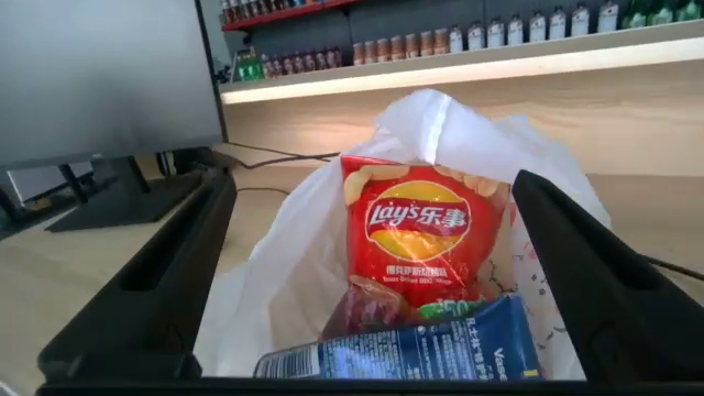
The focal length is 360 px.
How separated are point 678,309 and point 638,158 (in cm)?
45.8

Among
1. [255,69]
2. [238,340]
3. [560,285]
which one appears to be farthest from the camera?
[255,69]

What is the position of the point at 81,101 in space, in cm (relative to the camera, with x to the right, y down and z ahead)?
(-44.9, -15.8, 58.8)

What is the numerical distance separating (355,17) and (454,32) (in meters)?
0.54

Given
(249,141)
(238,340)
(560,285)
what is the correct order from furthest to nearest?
1. (249,141)
2. (238,340)
3. (560,285)

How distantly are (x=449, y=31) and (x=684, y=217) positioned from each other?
63.18 inches

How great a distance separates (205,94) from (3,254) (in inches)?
16.19

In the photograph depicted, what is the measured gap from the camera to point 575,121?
433 mm

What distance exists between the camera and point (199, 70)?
1.697 ft

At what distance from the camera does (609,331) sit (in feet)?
0.25

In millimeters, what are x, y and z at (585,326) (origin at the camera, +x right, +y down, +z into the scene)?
(55, 31, 85)

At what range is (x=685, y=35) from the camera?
334mm

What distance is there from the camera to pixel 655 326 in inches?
2.67

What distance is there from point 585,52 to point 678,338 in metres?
0.38

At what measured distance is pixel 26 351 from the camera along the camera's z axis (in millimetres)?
355

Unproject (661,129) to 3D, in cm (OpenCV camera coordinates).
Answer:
(34.8, -7.7, 40.4)

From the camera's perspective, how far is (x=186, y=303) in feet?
0.27

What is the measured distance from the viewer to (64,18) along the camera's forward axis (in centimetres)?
54.4

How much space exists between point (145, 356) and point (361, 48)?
186.8cm

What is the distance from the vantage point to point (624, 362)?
7.3 cm

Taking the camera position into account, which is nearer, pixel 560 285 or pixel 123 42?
pixel 560 285

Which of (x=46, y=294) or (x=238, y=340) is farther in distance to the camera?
(x=46, y=294)

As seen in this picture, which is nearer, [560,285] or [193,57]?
[560,285]
